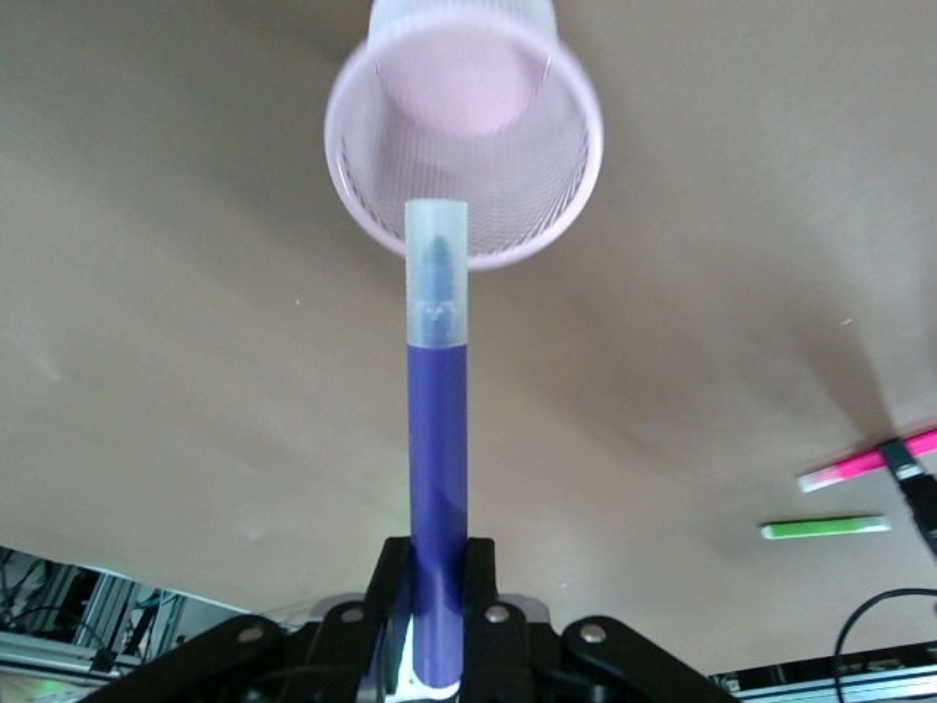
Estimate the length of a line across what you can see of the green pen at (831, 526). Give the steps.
Actual size: about 13.7 cm
Opposite edges: (760, 532), (888, 522)
Apparent size = sqrt((888 - 760)^2 + (532 - 522)^2) = 128 px
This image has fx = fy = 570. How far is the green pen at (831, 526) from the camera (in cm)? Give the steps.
Distance from the camera = focal length * actual size / apparent size = 570 * 13.7 / 128 = 61.0 cm
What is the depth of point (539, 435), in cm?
48.1
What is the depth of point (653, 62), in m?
0.26
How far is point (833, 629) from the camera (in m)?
0.95
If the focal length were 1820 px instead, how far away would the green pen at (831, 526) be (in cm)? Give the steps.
Distance from the camera = focal length * actual size / apparent size = 1820 * 13.7 / 128 = 194.8 cm
